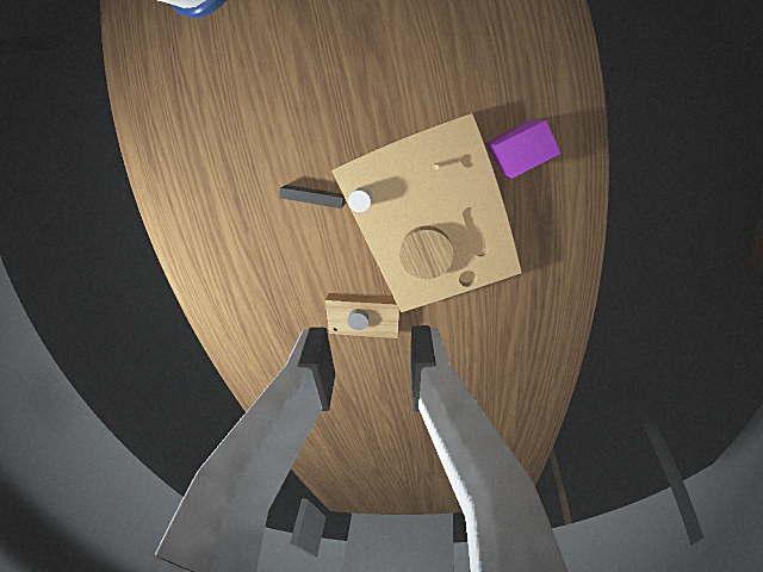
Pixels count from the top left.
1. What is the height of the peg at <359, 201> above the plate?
19 mm
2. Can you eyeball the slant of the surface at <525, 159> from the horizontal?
0 deg
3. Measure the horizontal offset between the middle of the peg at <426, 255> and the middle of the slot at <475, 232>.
55 mm
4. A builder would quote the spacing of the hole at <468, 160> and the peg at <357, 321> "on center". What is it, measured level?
225 mm
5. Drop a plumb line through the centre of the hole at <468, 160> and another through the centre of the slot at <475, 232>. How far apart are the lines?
74 mm
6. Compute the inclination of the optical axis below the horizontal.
60 deg
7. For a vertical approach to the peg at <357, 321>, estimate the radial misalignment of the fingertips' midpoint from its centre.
149 mm
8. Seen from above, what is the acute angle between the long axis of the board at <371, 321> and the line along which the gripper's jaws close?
3 deg
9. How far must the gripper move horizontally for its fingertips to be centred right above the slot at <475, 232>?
83 mm
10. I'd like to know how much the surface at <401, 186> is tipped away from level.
0 deg
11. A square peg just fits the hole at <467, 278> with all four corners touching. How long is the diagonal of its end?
20 mm
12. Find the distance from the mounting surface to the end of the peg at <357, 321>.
10 mm
